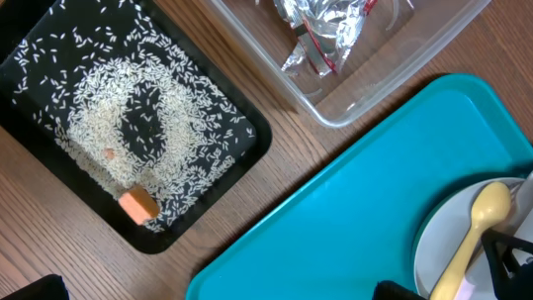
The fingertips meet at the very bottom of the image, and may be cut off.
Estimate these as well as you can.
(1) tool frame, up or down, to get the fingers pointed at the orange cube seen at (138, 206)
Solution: down
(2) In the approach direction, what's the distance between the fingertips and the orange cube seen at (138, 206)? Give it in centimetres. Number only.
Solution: 20.6
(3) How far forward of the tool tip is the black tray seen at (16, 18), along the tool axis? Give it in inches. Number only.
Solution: 10.7
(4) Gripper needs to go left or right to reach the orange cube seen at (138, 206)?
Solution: left
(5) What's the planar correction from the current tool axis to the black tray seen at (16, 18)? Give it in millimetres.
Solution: left by 198, up by 76
